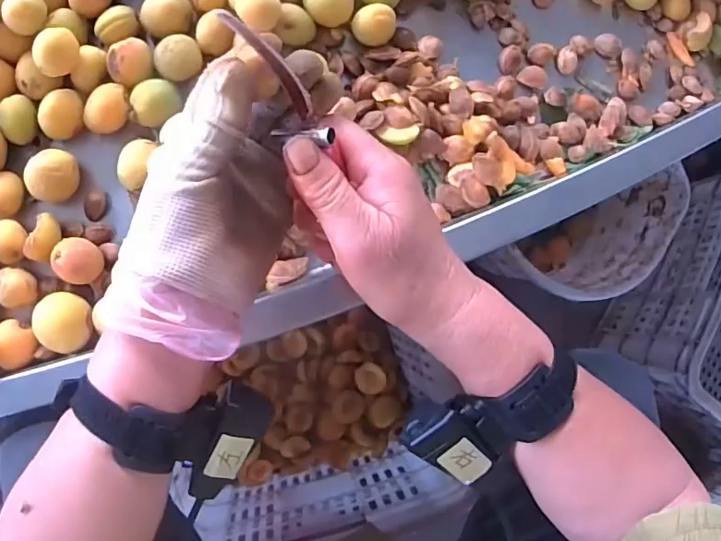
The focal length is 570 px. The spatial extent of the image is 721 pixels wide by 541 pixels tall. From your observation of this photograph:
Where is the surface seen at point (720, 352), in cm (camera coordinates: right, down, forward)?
(71.0, 18.8, 94.8)

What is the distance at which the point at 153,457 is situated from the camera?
0.260 metres

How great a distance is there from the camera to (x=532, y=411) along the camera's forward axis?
11.44 inches

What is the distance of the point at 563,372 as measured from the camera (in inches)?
11.75

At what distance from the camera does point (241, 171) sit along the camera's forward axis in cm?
28.5

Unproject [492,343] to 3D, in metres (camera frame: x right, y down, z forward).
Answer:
(0.068, 0.039, 0.286)

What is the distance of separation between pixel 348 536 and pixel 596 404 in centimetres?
35.6

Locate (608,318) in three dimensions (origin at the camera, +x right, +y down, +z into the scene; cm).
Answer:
(41.4, 9.1, 88.6)

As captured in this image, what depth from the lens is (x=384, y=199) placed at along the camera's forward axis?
271 mm

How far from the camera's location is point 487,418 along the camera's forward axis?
0.306 meters

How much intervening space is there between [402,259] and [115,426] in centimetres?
16.1

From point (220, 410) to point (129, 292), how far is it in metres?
0.083

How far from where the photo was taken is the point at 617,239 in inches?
28.71

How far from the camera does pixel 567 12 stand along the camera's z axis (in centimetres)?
47.4

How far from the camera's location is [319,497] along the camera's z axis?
2.219ft

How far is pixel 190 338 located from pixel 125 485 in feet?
0.291

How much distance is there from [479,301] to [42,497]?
0.247 meters

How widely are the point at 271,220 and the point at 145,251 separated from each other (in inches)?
2.81
